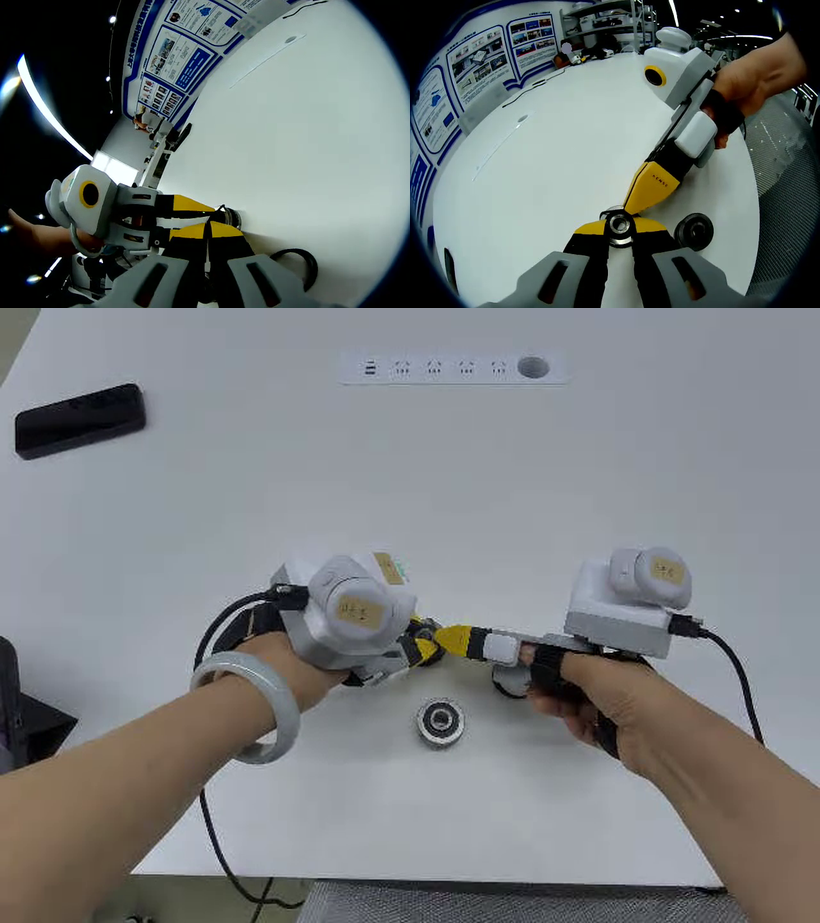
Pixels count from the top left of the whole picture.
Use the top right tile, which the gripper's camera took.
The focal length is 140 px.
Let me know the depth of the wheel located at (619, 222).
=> Looks like 12.5 cm.
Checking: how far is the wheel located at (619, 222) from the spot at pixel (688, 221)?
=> Looks like 7.0 cm.
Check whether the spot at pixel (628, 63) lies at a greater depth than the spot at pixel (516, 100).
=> yep
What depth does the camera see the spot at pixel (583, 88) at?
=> The depth is 42.5 cm.
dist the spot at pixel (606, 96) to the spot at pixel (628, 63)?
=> Roughly 53.4 cm in a straight line.
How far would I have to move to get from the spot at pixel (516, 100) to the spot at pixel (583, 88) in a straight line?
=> Best guess: 43.3 cm.
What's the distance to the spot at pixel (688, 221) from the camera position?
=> Depth: 11.1 cm.
